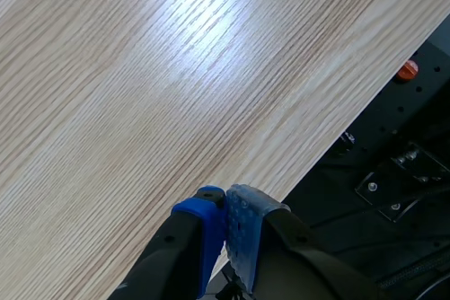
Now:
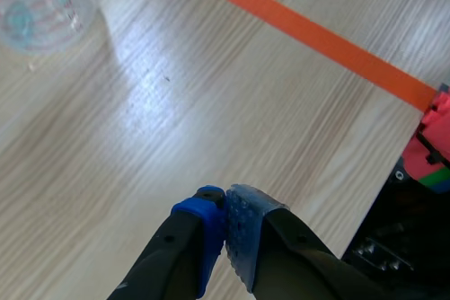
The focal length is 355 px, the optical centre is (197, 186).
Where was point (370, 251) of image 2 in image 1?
[412, 157]
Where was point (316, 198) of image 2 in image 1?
[339, 53]
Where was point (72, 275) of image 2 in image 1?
[79, 116]
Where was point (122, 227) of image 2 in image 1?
[129, 73]
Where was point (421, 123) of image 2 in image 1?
out of view
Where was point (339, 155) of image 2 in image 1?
[376, 7]
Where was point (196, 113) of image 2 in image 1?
out of view
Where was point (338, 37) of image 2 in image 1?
out of view
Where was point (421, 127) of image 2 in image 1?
out of view
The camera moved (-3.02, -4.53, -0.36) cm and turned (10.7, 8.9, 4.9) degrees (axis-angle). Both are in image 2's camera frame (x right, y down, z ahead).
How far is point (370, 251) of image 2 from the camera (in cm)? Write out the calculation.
Same point in image 1: (412, 157)
Lens distortion: small
With the camera's turn undone = (412, 157) rotated by (-10.7, -8.9, -4.9) degrees = (342, 209)
Shift in y = 209 − 251 = -42 px
Pixels from centre = 209 − 186 = 23 px
Depth = (focal length × move down − pixels from centre × move ahead) ÷ shift = (355 × (-4.53) − 23 × (-0.36)) ÷ (-42) = (-1608.15 − (-8.28)) ÷ (-42) = -1599.87 ÷ (-42) = 38.1 cm
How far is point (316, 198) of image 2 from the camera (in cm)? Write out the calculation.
Same point in image 1: (339, 53)
Lens distortion: small
With the camera's turn undone = (339, 53) rotated by (-10.7, -8.9, -4.9) degrees = (265, 120)
Shift in y = 120 − 198 = -78 px
Pixels from centre = 120 − 186 = -66 px
Depth = (focal length × move down − pixels from centre × move ahead) ÷ shift = (355 × (-4.53) − (-66) × (-0.36)) ÷ (-78) = (-1608.15 − 23.76) ÷ (-78) = -1631.91 ÷ (-78) = 20.9 cm
